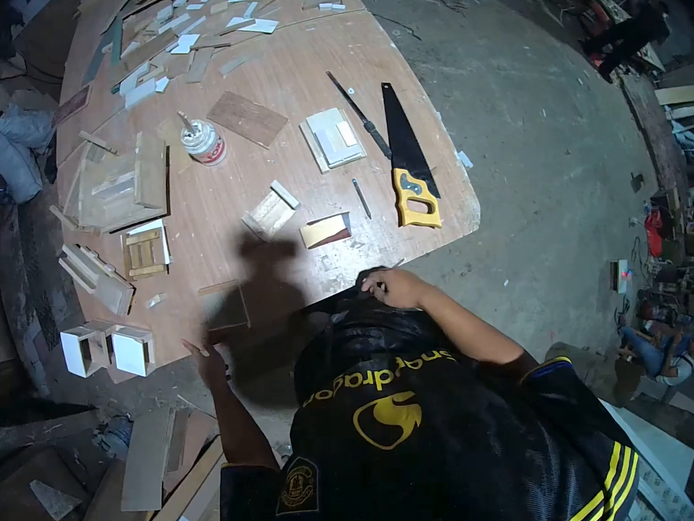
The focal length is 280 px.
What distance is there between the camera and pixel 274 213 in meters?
0.64

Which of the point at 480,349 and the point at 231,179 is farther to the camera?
the point at 231,179

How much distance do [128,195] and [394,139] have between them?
0.69 metres

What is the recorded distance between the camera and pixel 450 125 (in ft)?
4.83

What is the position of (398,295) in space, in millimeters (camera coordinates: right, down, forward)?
(94, 64, 508)

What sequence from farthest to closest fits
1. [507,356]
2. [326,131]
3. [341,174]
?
1. [341,174]
2. [326,131]
3. [507,356]

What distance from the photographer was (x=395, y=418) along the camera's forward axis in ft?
0.86

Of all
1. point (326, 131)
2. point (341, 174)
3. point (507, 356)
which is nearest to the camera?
point (507, 356)

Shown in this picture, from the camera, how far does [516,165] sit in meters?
1.52

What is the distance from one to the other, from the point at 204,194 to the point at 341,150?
0.36 m

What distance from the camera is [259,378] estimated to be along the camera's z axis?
1.35 metres

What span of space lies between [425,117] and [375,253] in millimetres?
395

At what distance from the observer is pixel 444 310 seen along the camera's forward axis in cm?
45.9

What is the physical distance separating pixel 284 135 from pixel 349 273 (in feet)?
1.24

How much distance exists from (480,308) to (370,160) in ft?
4.15

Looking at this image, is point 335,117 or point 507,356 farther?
point 335,117

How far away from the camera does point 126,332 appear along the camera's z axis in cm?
56.0

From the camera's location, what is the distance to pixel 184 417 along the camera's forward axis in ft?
4.02

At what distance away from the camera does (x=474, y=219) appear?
0.69m

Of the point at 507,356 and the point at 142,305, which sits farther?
the point at 142,305

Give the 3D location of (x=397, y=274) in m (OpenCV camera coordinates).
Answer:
(0.097, 0.026, 0.529)

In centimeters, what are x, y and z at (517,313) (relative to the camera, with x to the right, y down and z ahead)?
(113.7, 34.6, 159.2)

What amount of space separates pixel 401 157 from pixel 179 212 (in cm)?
57.5
